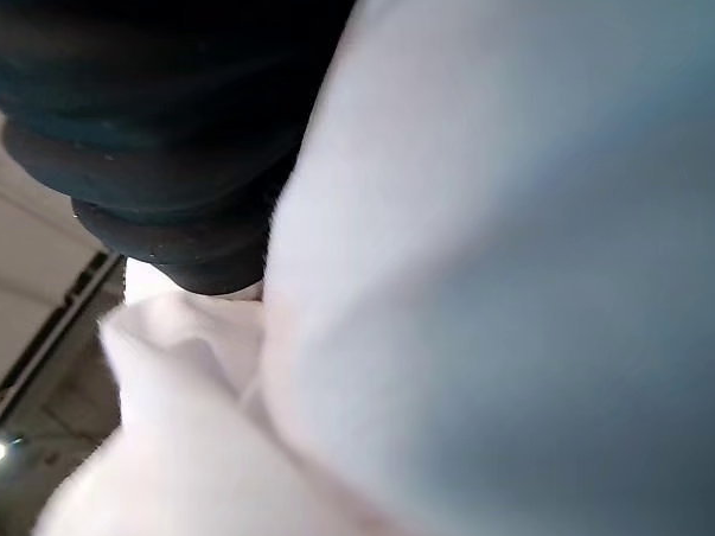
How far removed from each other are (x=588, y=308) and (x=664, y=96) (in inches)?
1.45

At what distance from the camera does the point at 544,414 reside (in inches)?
2.68

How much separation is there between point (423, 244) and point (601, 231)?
31mm

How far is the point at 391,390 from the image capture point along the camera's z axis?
0.076 m

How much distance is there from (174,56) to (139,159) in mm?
19

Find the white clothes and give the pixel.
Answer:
[521,276]

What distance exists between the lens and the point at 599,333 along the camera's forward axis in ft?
0.221

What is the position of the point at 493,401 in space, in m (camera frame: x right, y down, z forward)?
(0.026, 0.025, 0.070)

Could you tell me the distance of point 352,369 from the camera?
3.07 inches

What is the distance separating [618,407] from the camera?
6.6cm

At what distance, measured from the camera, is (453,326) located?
72 mm

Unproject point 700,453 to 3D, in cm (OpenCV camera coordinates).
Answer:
(5.7, 3.1, 6.2)

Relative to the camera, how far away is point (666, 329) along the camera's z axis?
0.212 ft

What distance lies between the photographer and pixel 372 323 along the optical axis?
76 mm

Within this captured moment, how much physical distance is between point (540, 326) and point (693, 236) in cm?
2.8
